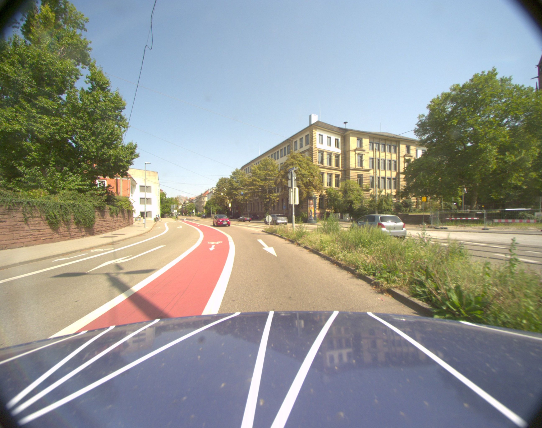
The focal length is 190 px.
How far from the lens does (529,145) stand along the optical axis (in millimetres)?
24969

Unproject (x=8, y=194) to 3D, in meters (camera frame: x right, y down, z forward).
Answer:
(-13.56, -1.14, 9.78)

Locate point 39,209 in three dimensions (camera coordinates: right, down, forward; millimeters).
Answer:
(-12472, -333, 10200)

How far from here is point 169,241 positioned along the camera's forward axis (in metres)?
13.1

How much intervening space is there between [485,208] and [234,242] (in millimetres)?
100780

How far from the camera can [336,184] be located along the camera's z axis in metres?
42.4

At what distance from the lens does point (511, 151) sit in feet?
74.0

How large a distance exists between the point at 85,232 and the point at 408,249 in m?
19.4

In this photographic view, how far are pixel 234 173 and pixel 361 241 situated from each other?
184ft

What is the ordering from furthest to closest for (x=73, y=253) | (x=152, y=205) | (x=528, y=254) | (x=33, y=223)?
(x=152, y=205) > (x=33, y=223) > (x=73, y=253) > (x=528, y=254)

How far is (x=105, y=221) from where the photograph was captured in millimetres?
16856

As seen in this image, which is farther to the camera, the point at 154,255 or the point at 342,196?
the point at 342,196

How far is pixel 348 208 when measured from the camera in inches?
1417

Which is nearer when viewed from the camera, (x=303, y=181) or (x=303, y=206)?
(x=303, y=181)

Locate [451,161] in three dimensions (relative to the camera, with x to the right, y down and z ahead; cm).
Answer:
(2639, -797, 2797)

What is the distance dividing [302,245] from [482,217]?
1462 inches

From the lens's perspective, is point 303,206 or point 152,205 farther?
point 152,205

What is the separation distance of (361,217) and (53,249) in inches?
1364

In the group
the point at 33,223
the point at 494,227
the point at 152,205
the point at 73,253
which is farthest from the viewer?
the point at 152,205

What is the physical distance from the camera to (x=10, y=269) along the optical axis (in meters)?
6.61

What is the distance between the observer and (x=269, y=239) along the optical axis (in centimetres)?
1273

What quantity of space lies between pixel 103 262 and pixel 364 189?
36.7 m

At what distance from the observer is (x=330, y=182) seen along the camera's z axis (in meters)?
42.0
